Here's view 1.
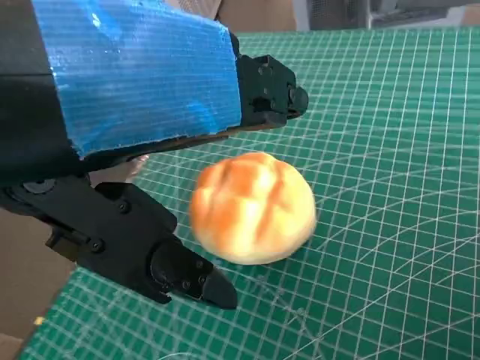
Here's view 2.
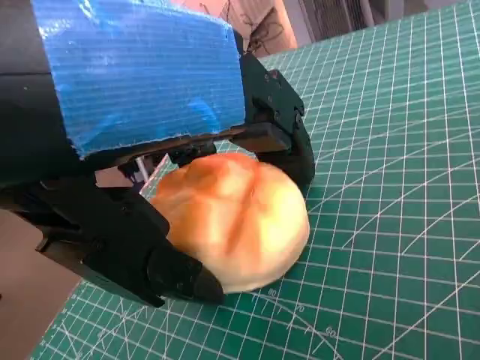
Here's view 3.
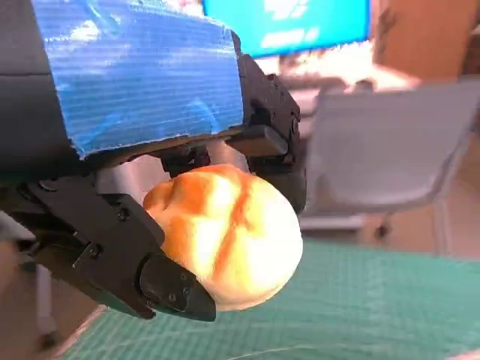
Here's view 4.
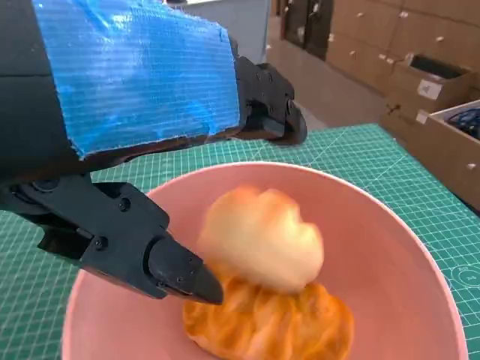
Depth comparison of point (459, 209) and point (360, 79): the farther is point (360, 79).
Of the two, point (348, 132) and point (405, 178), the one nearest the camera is point (405, 178).
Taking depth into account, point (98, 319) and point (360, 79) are 98.1 inches apart.
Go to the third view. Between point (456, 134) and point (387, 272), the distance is 24.2 inches.
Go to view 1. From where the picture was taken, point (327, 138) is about 9.0 inches away.
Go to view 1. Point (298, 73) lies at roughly 11.0 inches from the camera.
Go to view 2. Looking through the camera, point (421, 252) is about 4.7 inches away.
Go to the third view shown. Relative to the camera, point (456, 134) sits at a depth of 29.1 inches.
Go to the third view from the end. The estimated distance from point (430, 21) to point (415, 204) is 7.3 inches.
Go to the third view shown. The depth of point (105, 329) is 11.0 inches.
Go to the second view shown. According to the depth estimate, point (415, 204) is 5.3 inches from the camera.
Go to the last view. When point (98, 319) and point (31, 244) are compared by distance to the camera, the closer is point (98, 319).
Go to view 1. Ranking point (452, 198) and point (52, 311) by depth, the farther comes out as point (52, 311).
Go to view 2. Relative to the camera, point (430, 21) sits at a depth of 9.2 inches.
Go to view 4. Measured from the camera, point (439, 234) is 11.5 inches away.
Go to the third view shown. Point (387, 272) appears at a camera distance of 12.6 inches.
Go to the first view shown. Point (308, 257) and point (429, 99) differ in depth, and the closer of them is point (308, 257).
